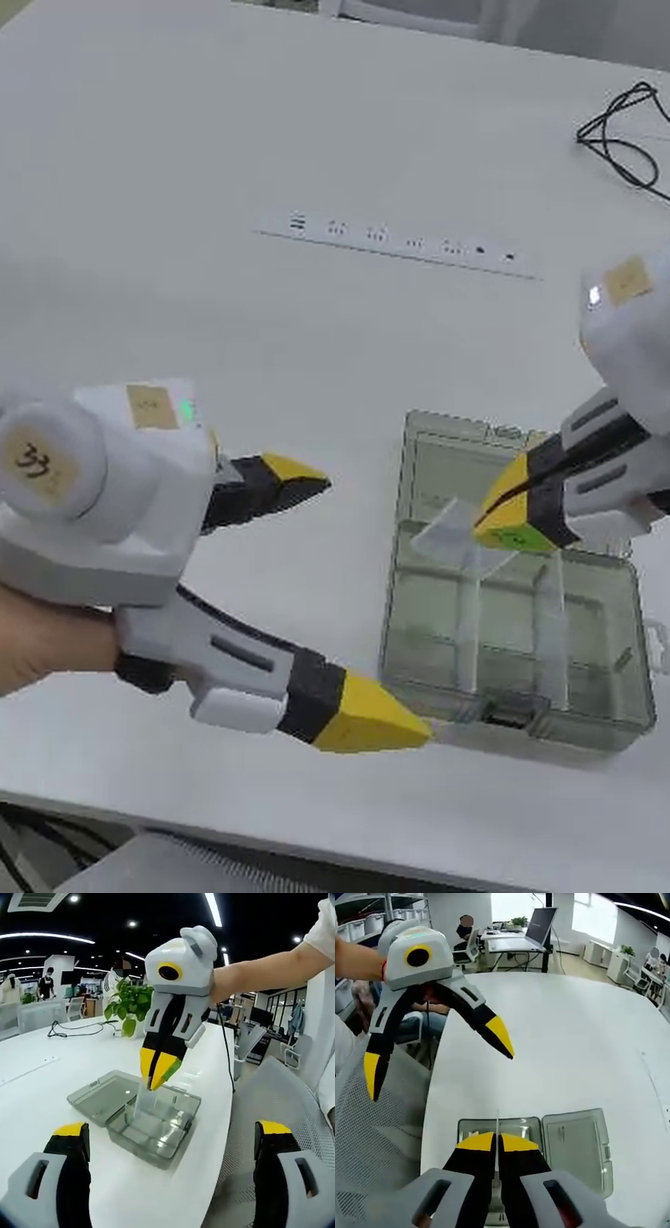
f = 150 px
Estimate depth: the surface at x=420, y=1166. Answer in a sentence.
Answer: Its depth is about 20.2 cm.
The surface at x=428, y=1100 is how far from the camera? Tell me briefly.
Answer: Depth: 25.9 cm.
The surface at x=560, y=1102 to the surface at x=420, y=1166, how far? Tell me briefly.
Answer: Close to 28.6 cm.
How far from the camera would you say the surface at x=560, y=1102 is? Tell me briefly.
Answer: Roughly 25.5 cm.
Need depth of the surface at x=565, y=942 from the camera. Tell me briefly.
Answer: 150.3 cm from the camera.
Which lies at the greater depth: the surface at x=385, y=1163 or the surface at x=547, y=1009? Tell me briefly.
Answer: Farther: the surface at x=547, y=1009
